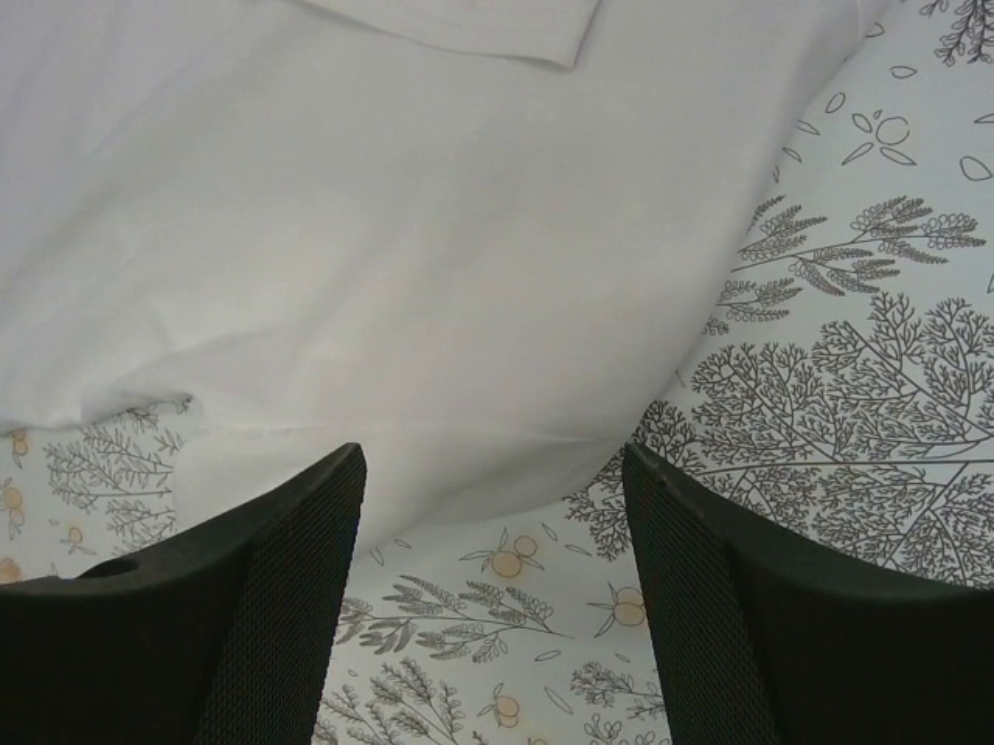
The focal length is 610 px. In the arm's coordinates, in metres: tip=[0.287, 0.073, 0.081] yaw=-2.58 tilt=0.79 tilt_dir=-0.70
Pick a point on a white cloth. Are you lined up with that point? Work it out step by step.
White cloth: at (432, 256)
Spot straight below the gripper: (546, 416)
Offset right in the picture ~ -0.044 m
Offset up in the picture ~ 0.054 m
Picture right, in the arm's axes = (cos(yaw), sin(yaw)) = (cos(-2.58), sin(-2.58)) = (-0.846, -0.533)
Picture up, in the arm's axes = (-sin(yaw), cos(yaw)) = (0.533, -0.846)
Move = offset right * picture right + offset up * picture up = -0.044 * (-0.846, -0.533) + 0.054 * (0.533, -0.846) = (0.066, -0.022) m
Goal = tip + move = (0.287, 0.073) + (0.066, -0.022) = (0.353, 0.051) m
Distance to move = sqrt(0.066**2 + (-0.022)**2) = 0.070 m
Lined up (within 0.02 m)? 0.070 >= 0.02, so no
